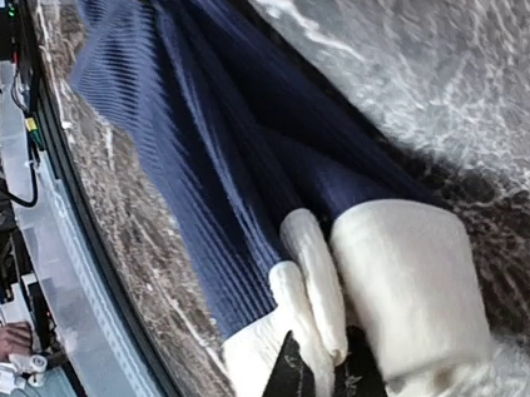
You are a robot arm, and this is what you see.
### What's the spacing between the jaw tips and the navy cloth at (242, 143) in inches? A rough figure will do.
2 inches

